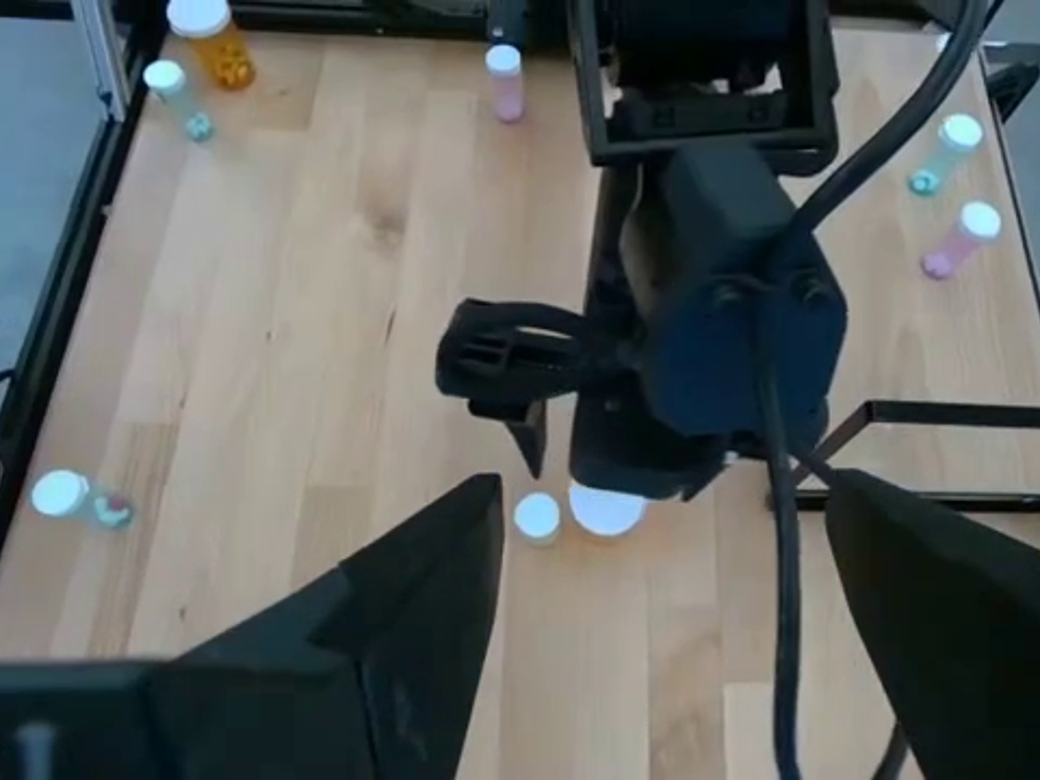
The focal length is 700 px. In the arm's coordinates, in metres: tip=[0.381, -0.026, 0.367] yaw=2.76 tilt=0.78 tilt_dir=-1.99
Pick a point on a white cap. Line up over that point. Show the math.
White cap: pixel (59, 488)
Spot straight below the gripper: (599, 649)
Offset right in the image ≈ -0.322 m
Offset up in the image ≈ 0.082 m
Image right, in the arm's axes = (cos(yaw), sin(yaw)) = (cos(2.76), sin(2.76)) = (-0.928, 0.372)
Image up, in the arm's axes = (-sin(yaw), cos(yaw)) = (-0.372, -0.928)
Move = offset right · image right + offset up · image up = -0.322 · (-0.928, 0.372) + 0.082 · (-0.372, -0.928) = (0.268, -0.196) m
Target = tip + move = (0.381, -0.026) + (0.268, -0.196) = (0.649, -0.222) m
Length of the move = √(0.268² + (-0.196)²) = 0.332 m
Lined up to begin with (within 0.02 m)? 0.332 ≥ 0.02, so no
